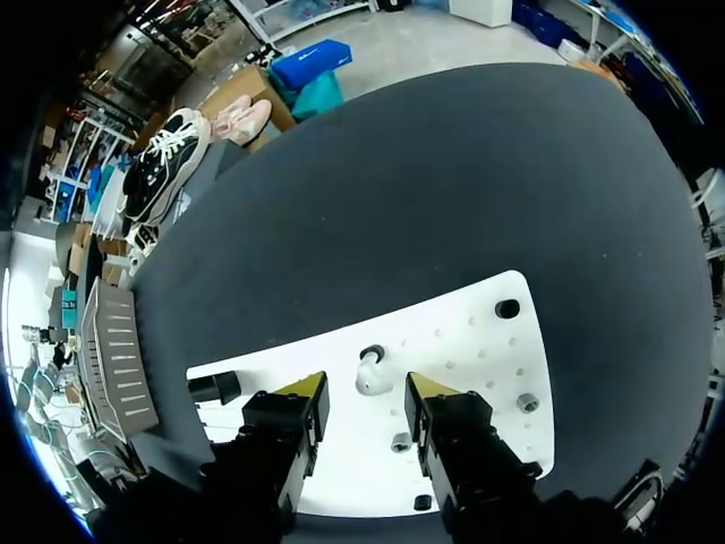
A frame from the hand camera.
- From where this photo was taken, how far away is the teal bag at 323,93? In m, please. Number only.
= 0.742
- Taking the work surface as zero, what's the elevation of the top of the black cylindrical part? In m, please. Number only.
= 0.043
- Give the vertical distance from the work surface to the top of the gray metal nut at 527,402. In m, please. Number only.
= 0.018
